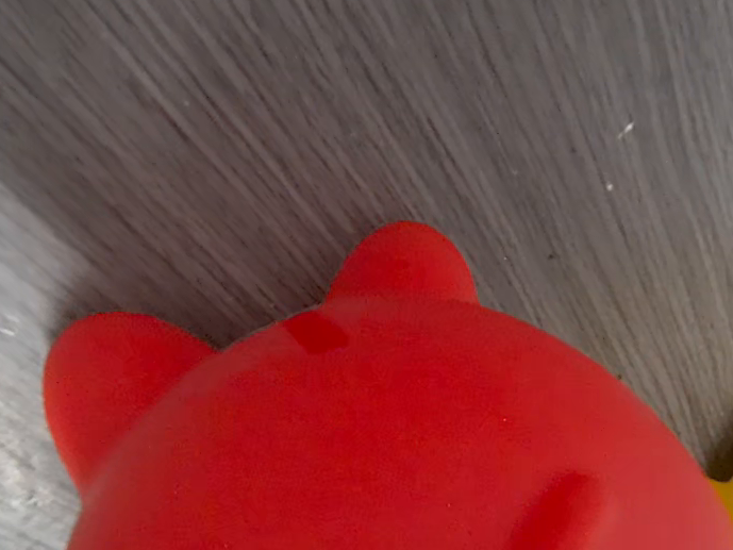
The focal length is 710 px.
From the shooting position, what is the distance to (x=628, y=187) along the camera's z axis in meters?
0.170

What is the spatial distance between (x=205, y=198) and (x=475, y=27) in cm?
5.7

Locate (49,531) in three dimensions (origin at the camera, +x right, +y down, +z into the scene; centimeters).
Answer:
(-6.6, 5.1, 14.7)

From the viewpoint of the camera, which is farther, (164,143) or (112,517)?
(164,143)

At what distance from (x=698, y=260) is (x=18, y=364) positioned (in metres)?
0.165

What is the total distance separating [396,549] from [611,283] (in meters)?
0.129

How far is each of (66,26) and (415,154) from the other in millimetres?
63

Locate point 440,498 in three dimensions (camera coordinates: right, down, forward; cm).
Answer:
(0.8, 2.2, 7.2)

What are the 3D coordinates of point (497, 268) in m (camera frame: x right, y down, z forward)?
(0.031, -0.001, 0.165)

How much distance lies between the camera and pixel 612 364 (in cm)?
19.7

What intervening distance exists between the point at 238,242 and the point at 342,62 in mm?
35

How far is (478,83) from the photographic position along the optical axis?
14.3 centimetres

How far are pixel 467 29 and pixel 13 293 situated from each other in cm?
9.1

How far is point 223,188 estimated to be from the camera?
0.433ft

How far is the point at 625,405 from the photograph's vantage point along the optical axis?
3.38 inches

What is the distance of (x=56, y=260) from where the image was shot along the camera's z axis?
0.125 meters

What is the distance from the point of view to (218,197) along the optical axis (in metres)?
0.132

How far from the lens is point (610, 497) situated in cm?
7.6

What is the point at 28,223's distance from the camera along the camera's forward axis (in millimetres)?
121
